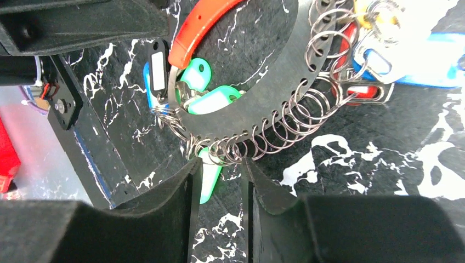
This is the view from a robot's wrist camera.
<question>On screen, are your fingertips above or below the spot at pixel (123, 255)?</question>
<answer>Above</answer>
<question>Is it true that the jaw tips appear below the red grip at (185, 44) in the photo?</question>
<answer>Yes</answer>
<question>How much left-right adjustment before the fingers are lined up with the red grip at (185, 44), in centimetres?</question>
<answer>Left 2.5 cm</answer>
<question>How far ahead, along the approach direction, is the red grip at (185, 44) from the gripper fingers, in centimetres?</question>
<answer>7.3 cm</answer>
